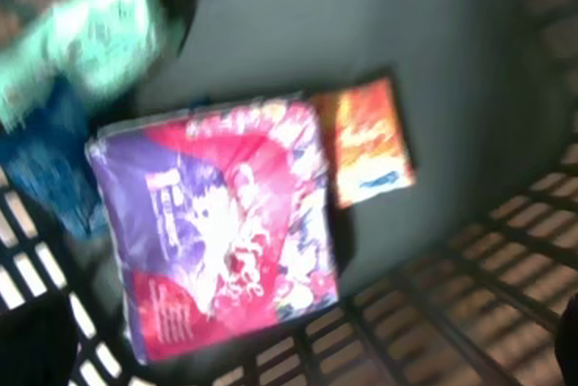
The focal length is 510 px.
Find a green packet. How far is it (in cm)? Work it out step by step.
Position in the image: (102, 35)
Endpoints: (39, 20), (98, 110)
Size in pixels = √((98 − 39)² + (110 − 20)²) = 108 px
True size ≈ 6.3 cm
Distance from the camera = focal length × true size / size in pixels = 510 × 6.3 / 108 = 29.8 cm
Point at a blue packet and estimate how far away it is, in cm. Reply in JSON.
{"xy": [36, 152], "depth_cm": 26.1}
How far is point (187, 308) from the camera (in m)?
0.279
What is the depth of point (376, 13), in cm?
35.5
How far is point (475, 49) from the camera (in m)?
0.362
